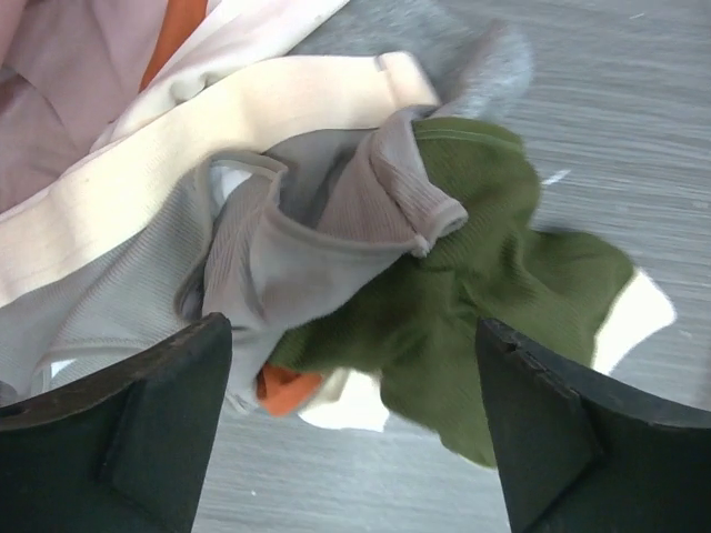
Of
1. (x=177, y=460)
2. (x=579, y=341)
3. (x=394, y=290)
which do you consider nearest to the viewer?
(x=177, y=460)

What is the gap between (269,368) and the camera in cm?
22.1

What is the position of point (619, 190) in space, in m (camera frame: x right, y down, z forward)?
(0.140, -0.040, 0.251)

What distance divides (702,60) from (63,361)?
1.155 ft

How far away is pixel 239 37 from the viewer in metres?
0.205

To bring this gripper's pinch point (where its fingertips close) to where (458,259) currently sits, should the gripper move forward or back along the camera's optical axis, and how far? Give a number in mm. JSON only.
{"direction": "forward", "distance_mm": 23}

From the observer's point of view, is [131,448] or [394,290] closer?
[131,448]

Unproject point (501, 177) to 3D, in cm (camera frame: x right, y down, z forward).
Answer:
(5.6, -3.4, 18.3)

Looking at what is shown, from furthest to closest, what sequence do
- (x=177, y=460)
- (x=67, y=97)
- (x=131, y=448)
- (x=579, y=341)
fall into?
1. (x=67, y=97)
2. (x=579, y=341)
3. (x=177, y=460)
4. (x=131, y=448)

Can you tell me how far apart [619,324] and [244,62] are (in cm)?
21.9

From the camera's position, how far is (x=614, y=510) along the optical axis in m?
0.069

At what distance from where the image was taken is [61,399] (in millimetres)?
81

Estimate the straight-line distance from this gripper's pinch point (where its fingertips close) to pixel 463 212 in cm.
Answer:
5.1

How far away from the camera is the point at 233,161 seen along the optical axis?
0.691 ft

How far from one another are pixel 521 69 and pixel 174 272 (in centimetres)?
17.4

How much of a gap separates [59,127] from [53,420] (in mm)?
205

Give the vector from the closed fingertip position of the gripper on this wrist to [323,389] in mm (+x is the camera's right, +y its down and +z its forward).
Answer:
(-14, 40, 80)

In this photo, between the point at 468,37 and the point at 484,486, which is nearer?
the point at 468,37

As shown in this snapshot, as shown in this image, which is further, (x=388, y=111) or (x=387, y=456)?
(x=387, y=456)

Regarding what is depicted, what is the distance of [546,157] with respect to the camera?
0.819ft

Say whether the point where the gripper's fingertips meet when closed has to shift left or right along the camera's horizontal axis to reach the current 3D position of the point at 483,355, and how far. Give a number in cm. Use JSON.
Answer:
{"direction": "right", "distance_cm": 3.8}

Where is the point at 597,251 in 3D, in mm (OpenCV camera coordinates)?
(116, -7, 228)

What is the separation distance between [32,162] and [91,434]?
20.6cm

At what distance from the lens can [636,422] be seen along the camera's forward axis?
6.4cm

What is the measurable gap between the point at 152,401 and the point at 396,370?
4.35 inches

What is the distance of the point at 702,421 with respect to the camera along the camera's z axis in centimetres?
6.3

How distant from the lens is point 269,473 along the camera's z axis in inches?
10.43
